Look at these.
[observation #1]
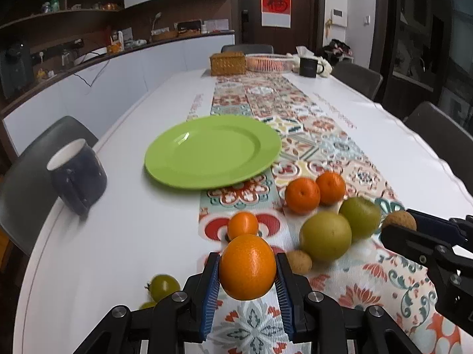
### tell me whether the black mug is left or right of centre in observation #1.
left

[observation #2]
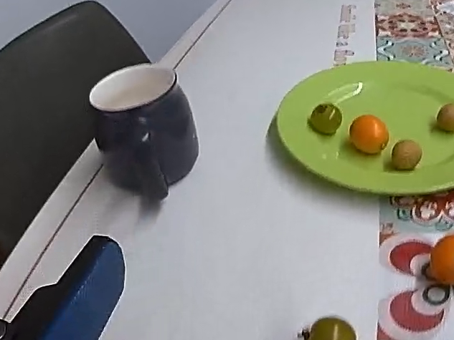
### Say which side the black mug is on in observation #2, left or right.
left

